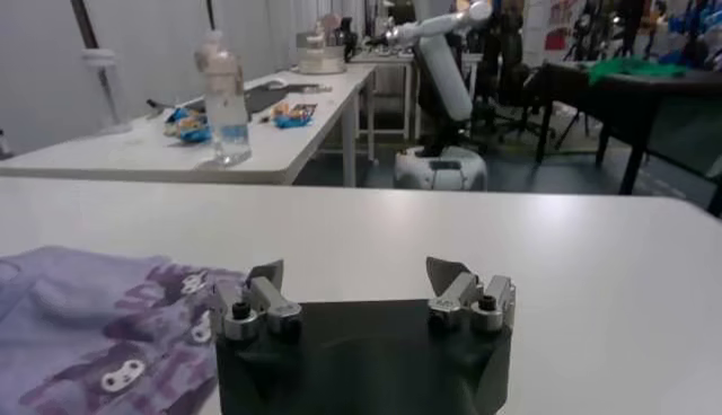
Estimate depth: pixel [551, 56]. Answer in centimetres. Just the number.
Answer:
460.2
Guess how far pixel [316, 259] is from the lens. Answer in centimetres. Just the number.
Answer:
40.6
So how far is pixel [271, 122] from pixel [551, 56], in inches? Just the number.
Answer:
185.3
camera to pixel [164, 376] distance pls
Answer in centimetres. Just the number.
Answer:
26.3
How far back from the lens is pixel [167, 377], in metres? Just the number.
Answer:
0.262
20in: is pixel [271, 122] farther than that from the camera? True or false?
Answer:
True.
